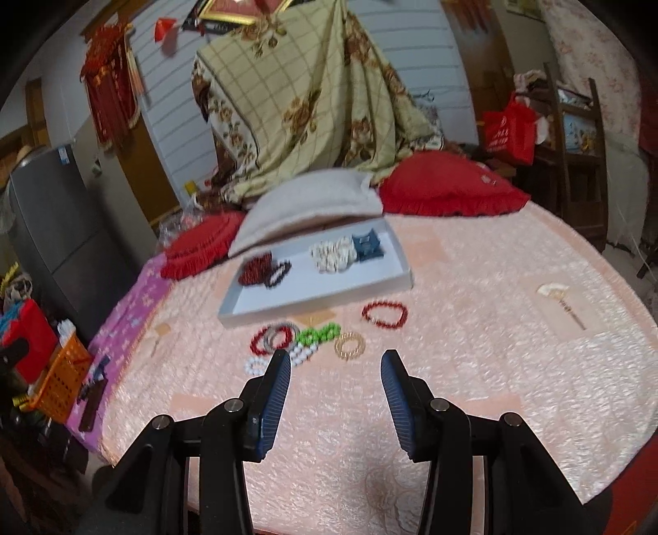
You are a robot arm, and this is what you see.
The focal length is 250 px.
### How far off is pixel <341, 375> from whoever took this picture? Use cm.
29.7 cm

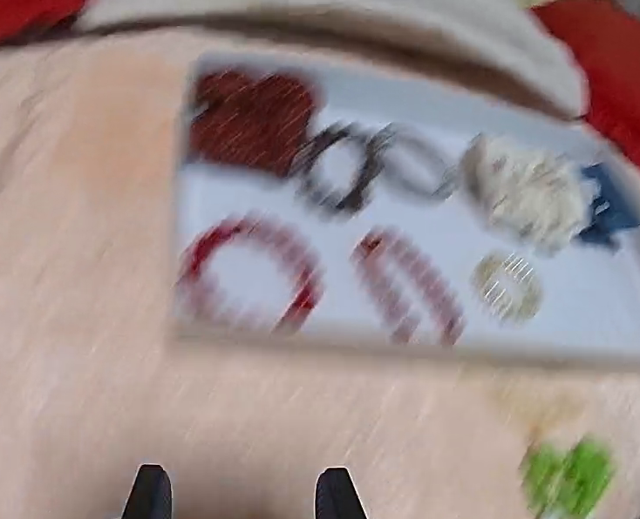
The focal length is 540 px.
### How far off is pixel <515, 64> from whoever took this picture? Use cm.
41.5 cm

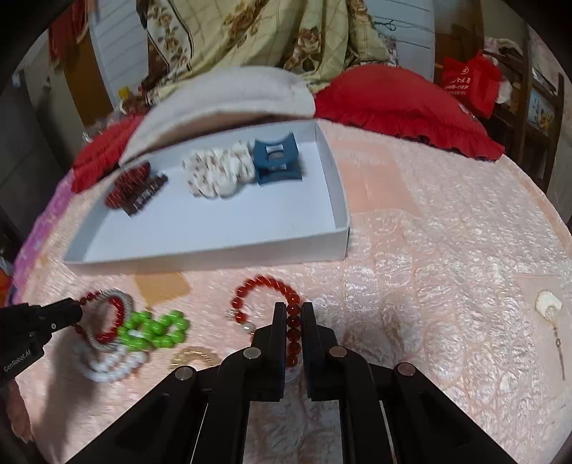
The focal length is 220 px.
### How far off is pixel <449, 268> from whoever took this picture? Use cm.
14.1 cm

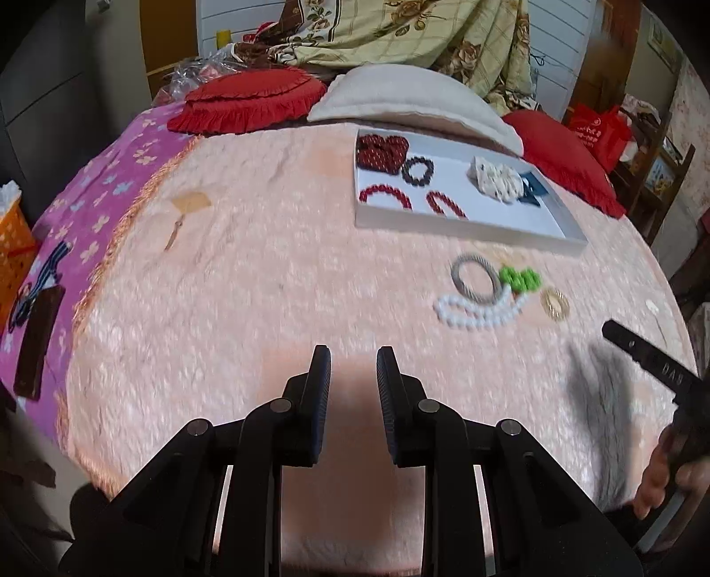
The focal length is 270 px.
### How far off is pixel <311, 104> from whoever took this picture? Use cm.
43.3 cm

